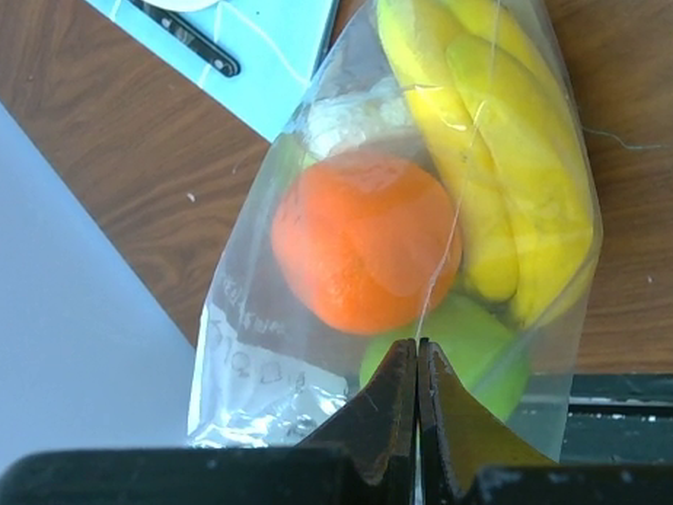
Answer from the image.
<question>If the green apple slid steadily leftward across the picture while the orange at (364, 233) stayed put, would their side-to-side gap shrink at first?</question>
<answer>Yes</answer>
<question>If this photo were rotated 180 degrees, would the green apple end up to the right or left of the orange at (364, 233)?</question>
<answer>Left</answer>
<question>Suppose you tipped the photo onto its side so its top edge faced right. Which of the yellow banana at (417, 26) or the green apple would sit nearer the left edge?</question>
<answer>The green apple</answer>
